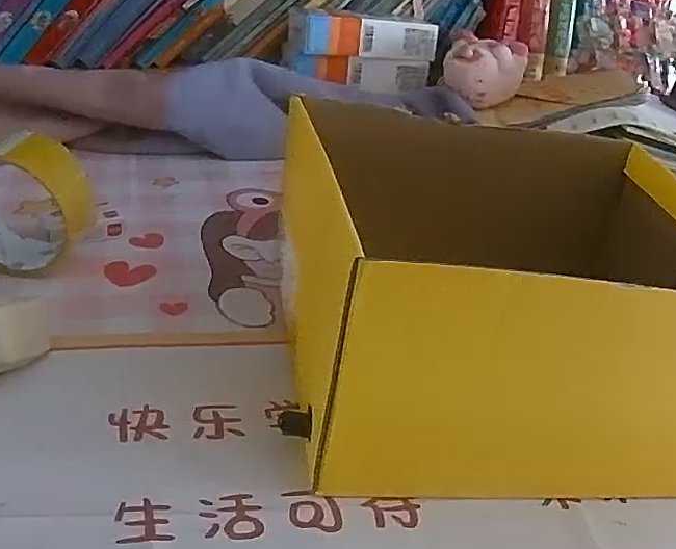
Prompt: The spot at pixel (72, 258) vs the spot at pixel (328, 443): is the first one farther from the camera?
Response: Yes

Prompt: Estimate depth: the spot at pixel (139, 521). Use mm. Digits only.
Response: 308

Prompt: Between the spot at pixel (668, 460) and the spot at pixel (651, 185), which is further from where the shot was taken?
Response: spot at pixel (651, 185)

